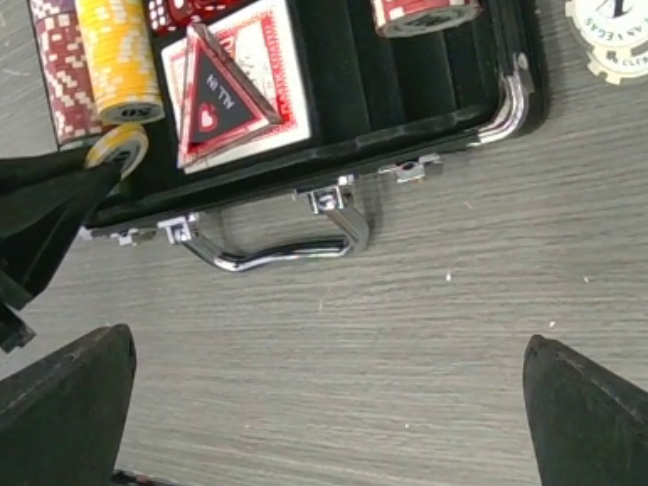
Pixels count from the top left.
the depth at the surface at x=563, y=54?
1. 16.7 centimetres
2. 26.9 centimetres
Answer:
2
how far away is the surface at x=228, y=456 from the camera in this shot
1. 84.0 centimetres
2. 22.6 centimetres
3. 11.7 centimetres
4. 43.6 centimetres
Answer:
4
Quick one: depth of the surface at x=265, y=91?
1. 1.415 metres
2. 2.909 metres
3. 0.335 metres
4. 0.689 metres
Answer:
3
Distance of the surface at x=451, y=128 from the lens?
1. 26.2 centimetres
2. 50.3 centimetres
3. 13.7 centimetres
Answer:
1
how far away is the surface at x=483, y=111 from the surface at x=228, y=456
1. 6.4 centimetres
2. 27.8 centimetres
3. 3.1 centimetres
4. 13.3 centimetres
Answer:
2
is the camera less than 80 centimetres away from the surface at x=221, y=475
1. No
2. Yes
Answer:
2
